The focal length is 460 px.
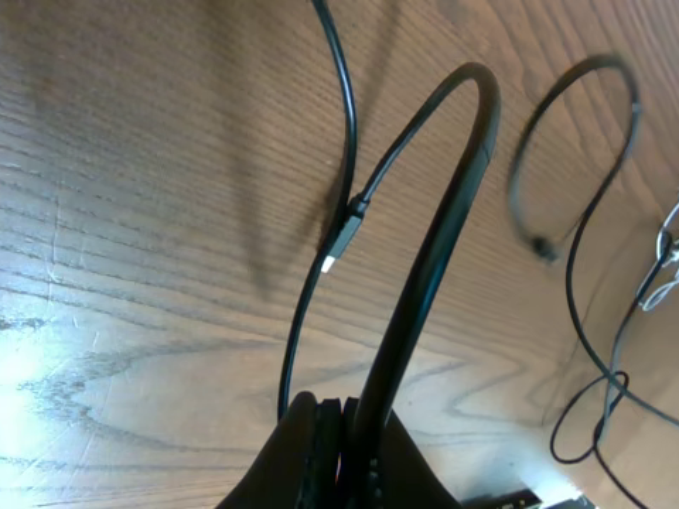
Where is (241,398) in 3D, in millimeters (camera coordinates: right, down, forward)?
(-54, 79, 252)

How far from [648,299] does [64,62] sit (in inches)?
24.95

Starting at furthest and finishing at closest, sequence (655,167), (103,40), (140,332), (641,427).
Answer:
(641,427) → (655,167) → (140,332) → (103,40)

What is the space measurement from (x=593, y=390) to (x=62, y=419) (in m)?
0.63

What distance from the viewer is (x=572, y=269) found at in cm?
40.3

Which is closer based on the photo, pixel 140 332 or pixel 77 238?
pixel 77 238

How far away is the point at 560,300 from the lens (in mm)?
420

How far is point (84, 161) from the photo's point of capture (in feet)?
0.52

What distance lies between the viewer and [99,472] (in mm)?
222

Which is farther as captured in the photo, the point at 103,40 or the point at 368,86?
the point at 368,86

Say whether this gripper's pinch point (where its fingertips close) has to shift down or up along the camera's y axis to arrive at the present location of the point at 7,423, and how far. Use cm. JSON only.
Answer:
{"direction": "down", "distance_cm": 3.5}

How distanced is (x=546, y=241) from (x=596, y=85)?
4.58 inches

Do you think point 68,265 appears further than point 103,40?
Yes

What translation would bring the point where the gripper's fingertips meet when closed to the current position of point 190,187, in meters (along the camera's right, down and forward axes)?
(-0.059, -0.060, 0.087)

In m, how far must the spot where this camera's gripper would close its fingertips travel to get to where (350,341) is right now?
0.19

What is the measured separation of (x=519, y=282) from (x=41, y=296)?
31.8 centimetres

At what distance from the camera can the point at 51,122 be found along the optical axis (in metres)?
0.15

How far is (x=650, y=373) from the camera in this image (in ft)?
2.43

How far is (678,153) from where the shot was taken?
0.42 metres

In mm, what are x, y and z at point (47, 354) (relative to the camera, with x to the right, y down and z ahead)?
(-116, 40, 181)

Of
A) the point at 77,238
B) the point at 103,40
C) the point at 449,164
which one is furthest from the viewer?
the point at 449,164

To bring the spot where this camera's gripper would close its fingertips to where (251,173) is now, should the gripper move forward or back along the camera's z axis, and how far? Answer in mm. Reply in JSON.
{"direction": "forward", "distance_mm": 98}

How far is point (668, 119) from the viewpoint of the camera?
37.7cm

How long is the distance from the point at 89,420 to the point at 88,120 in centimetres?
13.4

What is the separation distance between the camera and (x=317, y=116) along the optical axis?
19.9cm

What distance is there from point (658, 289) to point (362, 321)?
0.47 metres

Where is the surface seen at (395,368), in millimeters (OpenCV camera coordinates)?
(9, 19, 76)
